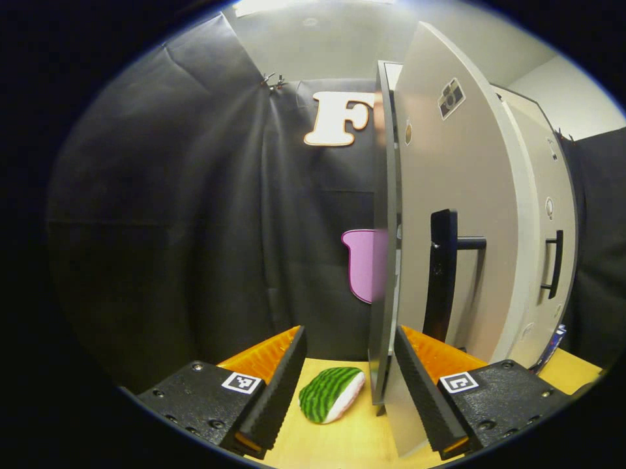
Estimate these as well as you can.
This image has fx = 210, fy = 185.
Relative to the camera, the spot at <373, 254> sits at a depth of 604 mm.
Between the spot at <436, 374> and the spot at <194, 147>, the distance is 584 mm.
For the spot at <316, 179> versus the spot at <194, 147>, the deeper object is the spot at <316, 179>.
